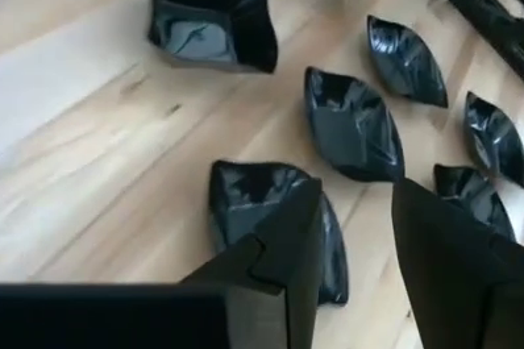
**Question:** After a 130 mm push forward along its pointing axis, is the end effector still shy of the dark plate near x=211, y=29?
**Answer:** yes

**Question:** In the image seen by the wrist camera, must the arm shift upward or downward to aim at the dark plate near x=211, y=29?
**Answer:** up

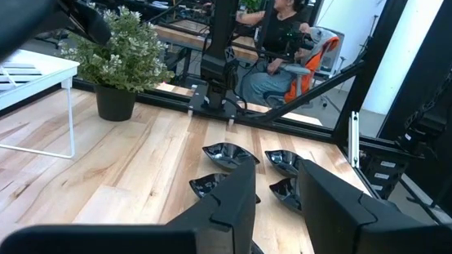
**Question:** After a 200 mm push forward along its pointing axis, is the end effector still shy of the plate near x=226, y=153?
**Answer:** yes

